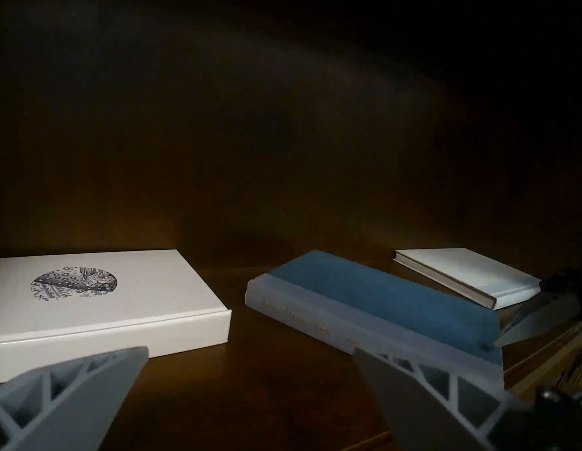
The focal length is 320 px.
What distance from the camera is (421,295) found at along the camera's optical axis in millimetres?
370

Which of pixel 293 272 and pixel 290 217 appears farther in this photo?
pixel 290 217

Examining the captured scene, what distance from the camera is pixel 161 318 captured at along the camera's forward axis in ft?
0.75

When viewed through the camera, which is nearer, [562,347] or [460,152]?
[562,347]

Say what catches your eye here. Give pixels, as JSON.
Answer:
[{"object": "pale blue edge band", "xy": [505, 288]}]

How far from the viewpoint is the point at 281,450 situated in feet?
0.57

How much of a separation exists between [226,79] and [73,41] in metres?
0.16

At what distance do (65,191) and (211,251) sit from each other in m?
0.18

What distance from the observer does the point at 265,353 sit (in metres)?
0.26

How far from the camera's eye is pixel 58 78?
0.27 metres

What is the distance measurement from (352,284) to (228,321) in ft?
0.53

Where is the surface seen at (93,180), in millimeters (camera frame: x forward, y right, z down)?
(312, -205, -51)

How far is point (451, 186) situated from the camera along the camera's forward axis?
2.075 ft

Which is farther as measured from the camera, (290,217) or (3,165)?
(290,217)

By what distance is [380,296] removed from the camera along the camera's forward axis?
1.135ft

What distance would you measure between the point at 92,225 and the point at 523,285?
65.5cm

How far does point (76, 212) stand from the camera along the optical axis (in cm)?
31.0

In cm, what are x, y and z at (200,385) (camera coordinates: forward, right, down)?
(21.1, -6.3, 11.5)
